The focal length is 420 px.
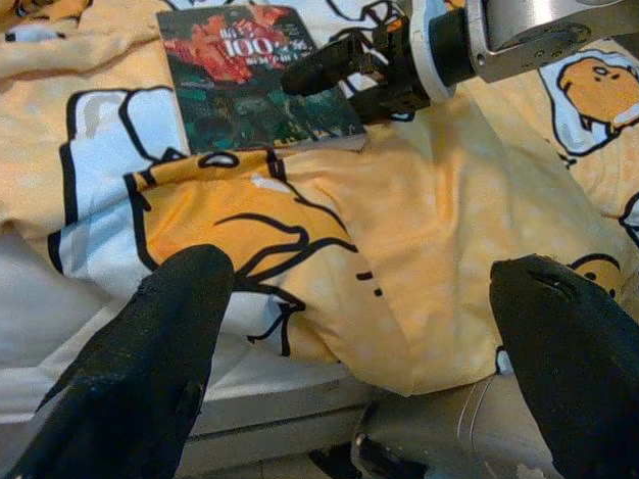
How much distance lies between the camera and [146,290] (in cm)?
7.7

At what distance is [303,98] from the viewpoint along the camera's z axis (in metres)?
0.332

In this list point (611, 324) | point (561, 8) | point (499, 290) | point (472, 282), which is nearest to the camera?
point (611, 324)

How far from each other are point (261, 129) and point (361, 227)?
10.3 centimetres

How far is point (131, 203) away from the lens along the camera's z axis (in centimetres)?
24.7

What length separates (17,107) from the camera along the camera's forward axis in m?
0.264

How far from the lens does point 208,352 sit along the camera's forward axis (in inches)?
3.42

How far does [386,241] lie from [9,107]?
0.260 metres

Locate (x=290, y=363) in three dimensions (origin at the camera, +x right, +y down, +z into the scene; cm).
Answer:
(-2.3, 10.0, 33.6)

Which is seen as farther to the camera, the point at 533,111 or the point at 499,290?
the point at 533,111

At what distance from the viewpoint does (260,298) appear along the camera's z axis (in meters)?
0.252

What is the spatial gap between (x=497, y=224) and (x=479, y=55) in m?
0.135

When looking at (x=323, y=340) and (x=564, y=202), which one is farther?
(x=564, y=202)

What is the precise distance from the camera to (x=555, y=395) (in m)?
0.075

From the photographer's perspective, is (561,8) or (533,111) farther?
(533,111)

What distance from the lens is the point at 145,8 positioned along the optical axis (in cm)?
38.3

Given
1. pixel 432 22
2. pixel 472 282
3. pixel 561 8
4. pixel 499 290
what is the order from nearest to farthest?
pixel 499 290 < pixel 561 8 < pixel 432 22 < pixel 472 282

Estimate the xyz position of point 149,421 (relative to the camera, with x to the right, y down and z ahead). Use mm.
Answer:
(-26, 28, 63)

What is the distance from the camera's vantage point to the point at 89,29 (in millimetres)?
343

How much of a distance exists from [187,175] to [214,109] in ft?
0.205

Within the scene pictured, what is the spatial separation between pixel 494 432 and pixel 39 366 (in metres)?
0.329

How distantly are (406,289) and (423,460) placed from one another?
21.8 centimetres

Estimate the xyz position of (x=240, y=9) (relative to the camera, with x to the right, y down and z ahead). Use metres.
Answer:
(-0.072, -0.208, 0.376)
